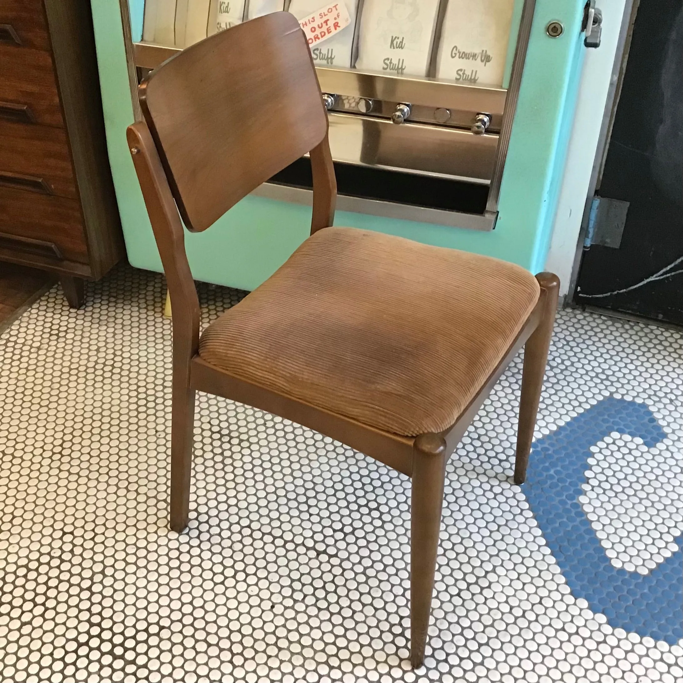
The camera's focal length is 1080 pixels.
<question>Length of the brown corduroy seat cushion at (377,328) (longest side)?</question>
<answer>0.49 m.</answer>
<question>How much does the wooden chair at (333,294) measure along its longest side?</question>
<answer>0.96 m.</answer>
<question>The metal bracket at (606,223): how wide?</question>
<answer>0.10 m.</answer>
